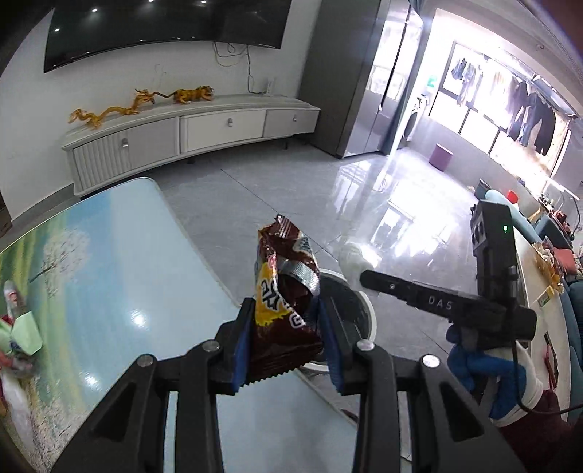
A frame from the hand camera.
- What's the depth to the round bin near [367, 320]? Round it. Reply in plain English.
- Roughly 0.47 meters from the viewpoint.
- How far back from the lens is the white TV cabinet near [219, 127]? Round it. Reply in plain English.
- Approximately 1.15 meters.
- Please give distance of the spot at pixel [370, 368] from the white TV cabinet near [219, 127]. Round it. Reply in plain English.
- That's roughly 1.39 meters.
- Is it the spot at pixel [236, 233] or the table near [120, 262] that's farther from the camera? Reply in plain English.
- It's the spot at pixel [236, 233].
